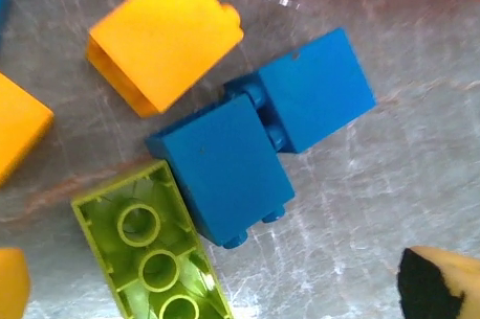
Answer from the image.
Relative to the gripper's current aim, how far over and up or down is the loose small plastic legos at 168,44 (mm)? Reply in plain English. Answer: You point straight at the loose small plastic legos at 168,44 after moving 13 mm to the left and 37 mm up.
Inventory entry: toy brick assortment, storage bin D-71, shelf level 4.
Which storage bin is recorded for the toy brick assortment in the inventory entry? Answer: The recorded storage bin is D-71.
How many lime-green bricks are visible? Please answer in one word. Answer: One
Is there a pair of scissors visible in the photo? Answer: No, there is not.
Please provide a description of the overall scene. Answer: Several plastic toy bricks in blue, yellow-orange and green lie on a worn, greyish surface. Two blue bricks rest close together near the centre, beside a green brick whose hollow underside is exposed. Part of a dark object with a yellowish area beside it appears at the lower right edge.
